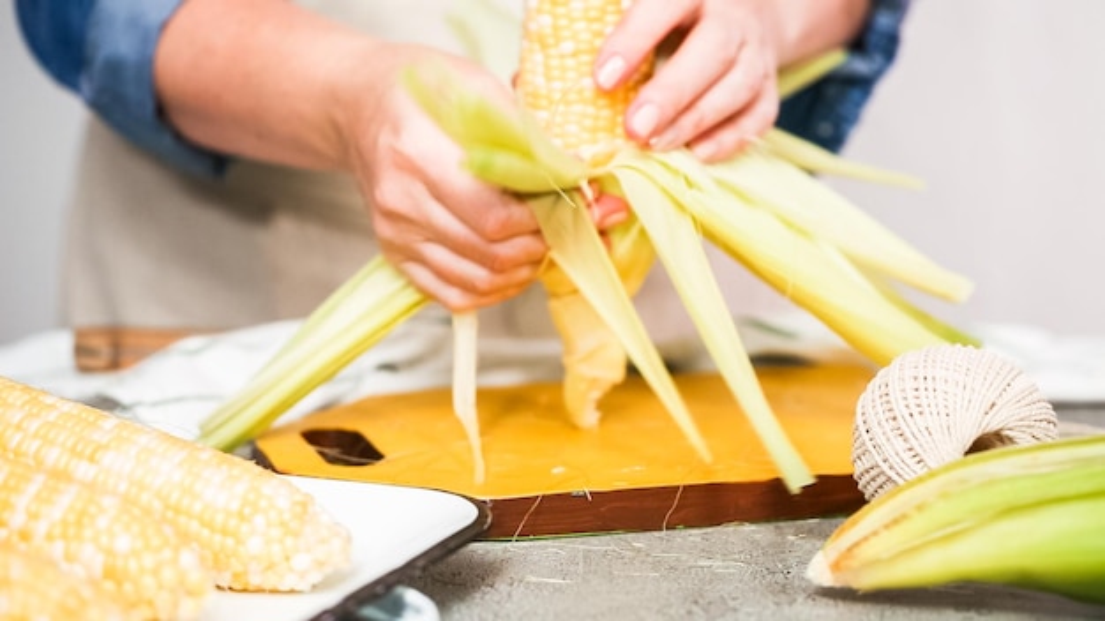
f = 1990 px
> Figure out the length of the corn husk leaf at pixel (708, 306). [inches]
Approx. 7.1 inches.
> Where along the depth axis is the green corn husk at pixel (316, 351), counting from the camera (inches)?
Approx. 40.5 inches.
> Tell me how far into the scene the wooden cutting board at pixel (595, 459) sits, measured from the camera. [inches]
Approx. 38.3 inches.
